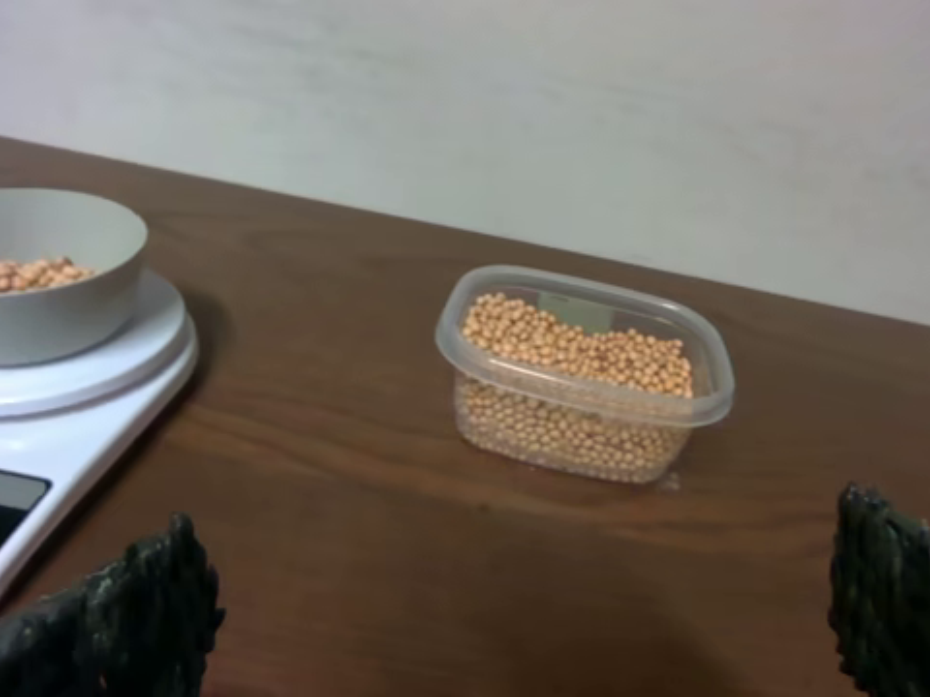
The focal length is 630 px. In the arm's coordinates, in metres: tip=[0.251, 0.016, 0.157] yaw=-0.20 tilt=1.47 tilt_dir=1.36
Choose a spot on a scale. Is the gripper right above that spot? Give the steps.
Scale: pixel (8, 434)
Where the gripper would land: below the picture
Offset right in the picture ~ -0.204 m
Offset up in the picture ~ 0.155 m
Picture right, in the arm's axes = (cos(yaw), sin(yaw)) = (cos(-0.20), sin(-0.20)) = (0.980, -0.199)
Picture up, in the arm's axes = (-sin(yaw), cos(yaw)) = (0.199, 0.980)
Move = offset right * picture right + offset up * picture up = -0.204 * (0.980, -0.199) + 0.155 * (0.199, 0.980) = (-0.169, 0.192) m
Target = tip + move = (0.251, 0.016) + (-0.169, 0.192) = (0.082, 0.208) m
Distance to move = sqrt((-0.169)**2 + 0.192**2) = 0.256 m
Lined up (within 0.02 m)? 0.256 >= 0.02, so no
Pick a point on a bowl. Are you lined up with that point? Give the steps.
Bowl: pixel (26, 328)
Where the gripper would land: below the picture
Offset right in the picture ~ -0.202 m
Offset up in the picture ~ 0.176 m
Picture right, in the arm's axes = (cos(yaw), sin(yaw)) = (cos(-0.20), sin(-0.20)) = (0.980, -0.199)
Picture up, in the arm's axes = (-sin(yaw), cos(yaw)) = (0.199, 0.980)
Move = offset right * picture right + offset up * picture up = -0.202 * (0.980, -0.199) + 0.176 * (0.199, 0.980) = (-0.163, 0.213) m
Target = tip + move = (0.251, 0.016) + (-0.163, 0.213) = (0.088, 0.229) m
Distance to move = sqrt((-0.163)**2 + 0.213**2) = 0.268 m
Lined up (within 0.02 m)? 0.268 >= 0.02, so no
